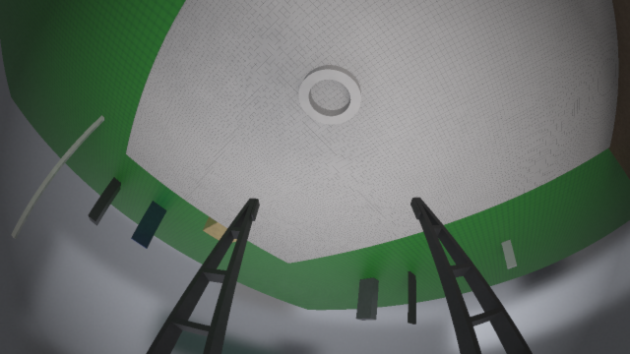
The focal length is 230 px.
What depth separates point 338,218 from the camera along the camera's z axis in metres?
0.714

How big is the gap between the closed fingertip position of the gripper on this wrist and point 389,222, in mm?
605

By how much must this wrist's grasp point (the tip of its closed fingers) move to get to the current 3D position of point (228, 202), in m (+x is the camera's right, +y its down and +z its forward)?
(-0.312, 0.072, 0.615)

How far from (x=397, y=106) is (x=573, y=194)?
2.427 m

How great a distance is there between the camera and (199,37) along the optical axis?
1.147 feet

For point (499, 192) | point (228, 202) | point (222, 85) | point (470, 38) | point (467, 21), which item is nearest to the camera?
point (467, 21)

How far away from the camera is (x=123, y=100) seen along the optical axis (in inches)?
50.73

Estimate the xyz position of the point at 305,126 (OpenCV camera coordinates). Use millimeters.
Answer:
(-20, -107, 477)

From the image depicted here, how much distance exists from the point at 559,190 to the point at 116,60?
3.651m

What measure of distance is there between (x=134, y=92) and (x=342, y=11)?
5.520ft

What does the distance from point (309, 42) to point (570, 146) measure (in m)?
0.709

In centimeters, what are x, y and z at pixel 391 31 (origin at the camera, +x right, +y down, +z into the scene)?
(12.3, -23.4, 30.5)

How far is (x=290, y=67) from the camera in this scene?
383 millimetres

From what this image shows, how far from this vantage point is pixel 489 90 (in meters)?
0.329

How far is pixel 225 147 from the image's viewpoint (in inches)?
22.15

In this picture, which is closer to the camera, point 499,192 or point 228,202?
point 499,192

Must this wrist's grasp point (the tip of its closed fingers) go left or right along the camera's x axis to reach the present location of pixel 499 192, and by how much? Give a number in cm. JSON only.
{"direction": "right", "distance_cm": 51.5}

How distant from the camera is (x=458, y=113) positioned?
1.258 ft

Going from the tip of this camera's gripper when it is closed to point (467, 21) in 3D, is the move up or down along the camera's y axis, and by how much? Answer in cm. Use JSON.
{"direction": "up", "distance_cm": 26.9}

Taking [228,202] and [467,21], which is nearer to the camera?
[467,21]

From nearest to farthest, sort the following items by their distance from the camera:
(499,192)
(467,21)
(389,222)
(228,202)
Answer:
(467,21)
(499,192)
(389,222)
(228,202)

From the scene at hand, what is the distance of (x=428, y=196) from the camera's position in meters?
0.571

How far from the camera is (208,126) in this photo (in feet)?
1.694

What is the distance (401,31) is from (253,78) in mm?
283

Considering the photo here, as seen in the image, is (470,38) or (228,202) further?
(228,202)

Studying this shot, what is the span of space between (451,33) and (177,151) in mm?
735

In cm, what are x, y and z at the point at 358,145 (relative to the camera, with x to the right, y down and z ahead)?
(9.5, -7.0, 49.0)
